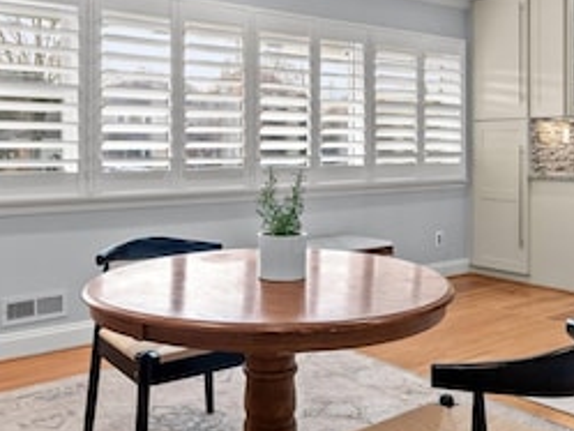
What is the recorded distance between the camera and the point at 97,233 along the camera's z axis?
395 cm

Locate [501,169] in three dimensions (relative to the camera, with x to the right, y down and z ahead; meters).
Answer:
(1.89, -0.42, 5.82)

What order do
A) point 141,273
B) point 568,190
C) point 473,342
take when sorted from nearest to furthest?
point 141,273
point 473,342
point 568,190

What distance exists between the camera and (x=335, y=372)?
3.48 metres

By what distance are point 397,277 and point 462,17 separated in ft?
14.4

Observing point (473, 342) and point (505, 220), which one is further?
point (505, 220)

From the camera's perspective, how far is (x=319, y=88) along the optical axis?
4.92 meters

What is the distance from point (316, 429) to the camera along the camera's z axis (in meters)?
2.79

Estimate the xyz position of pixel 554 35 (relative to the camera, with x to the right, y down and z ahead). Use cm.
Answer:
(216, -146, 526)

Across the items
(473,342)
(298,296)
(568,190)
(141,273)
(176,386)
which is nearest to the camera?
(298,296)

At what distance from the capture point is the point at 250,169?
4.56 m

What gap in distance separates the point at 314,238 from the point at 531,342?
5.43 ft

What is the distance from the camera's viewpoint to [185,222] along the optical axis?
429 centimetres

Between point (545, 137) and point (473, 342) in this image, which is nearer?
point (473, 342)

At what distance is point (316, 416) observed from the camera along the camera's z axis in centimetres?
292

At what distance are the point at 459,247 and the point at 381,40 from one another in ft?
6.73

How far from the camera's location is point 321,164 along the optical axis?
4990 mm

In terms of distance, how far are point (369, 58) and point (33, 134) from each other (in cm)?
271

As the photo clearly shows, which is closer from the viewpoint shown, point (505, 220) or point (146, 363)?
point (146, 363)

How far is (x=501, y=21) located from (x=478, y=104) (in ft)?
2.47

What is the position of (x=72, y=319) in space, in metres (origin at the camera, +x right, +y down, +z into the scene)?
(-1.23, 0.58, 3.92)

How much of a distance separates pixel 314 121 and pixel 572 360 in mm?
3747

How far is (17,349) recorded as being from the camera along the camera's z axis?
3.71 metres
